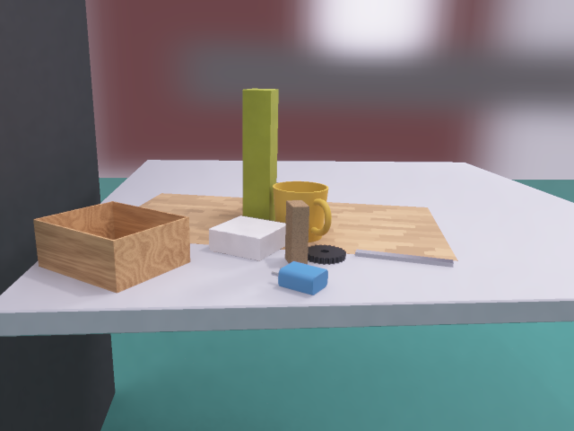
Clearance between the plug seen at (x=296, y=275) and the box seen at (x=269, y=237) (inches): 2
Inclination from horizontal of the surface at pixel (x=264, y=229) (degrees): 0
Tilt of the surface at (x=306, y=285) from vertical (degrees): 2
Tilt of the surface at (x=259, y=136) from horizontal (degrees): 90
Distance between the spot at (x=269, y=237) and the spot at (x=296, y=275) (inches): 5
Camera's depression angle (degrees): 15
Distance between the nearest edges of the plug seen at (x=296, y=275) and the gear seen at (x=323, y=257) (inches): 2
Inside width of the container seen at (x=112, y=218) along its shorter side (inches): 5
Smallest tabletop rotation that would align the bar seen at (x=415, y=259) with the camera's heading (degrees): 75
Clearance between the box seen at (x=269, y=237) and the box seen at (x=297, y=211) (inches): 1
